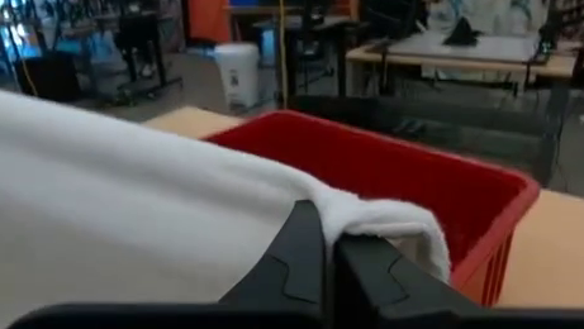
Please report the distance between the lens and the point at (x=400, y=258). [m] Digits only. Answer: 0.076
Tell me the distance from the viewpoint to the point at (x=480, y=66). [m] Digits only. Answer: 2.913
In this picture, how far from the camera is the point at (x=241, y=62)? [m] Digits only. Answer: 4.211
So how far away from us is the point at (x=281, y=290) in this picture? [m] Digits only. Answer: 0.063
